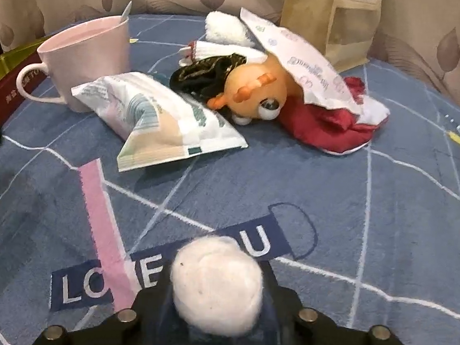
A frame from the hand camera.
For a two-finger grasp, how wide is the white tissue seen at <217, 282> (centimetres)? Tell me briefly.
Looks like 3 cm.
Give the depth of the white tissue seen at <217, 282> relative to the camera. Measure in centimetres. Answer in a sentence.
The depth is 9 cm.
